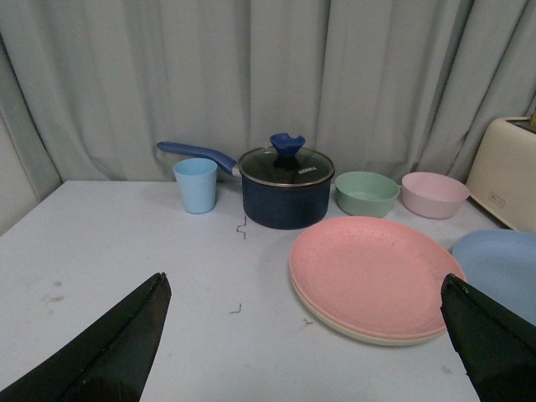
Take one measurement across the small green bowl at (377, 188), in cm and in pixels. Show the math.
Actual size ≈ 10.9 cm
Opposite edges: (336, 191), (397, 196)
Apparent size = √((397 - 336)² + (196 - 191)²) = 61 px
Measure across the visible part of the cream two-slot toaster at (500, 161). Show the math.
Actual size ≈ 18.6 cm
Opposite edges: (500, 119), (500, 220)
Apparent size = 220 - 119 = 101 px
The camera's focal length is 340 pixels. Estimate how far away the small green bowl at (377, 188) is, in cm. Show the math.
Depth = focal length · actual size / apparent size = 340 · 10.9 / 61 = 60.8 cm
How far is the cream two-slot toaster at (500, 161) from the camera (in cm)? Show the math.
Depth = focal length · actual size / apparent size = 340 · 18.6 / 101 = 62.6 cm
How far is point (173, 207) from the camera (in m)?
0.63
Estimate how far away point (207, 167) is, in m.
0.62
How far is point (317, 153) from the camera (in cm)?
62.4
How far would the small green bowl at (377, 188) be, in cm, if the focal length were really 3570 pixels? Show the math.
Depth = focal length · actual size / apparent size = 3570 · 10.9 / 61 = 637.9 cm
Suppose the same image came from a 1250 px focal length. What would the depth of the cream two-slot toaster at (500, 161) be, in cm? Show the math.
Depth = focal length · actual size / apparent size = 1250 · 18.6 / 101 = 230.2 cm
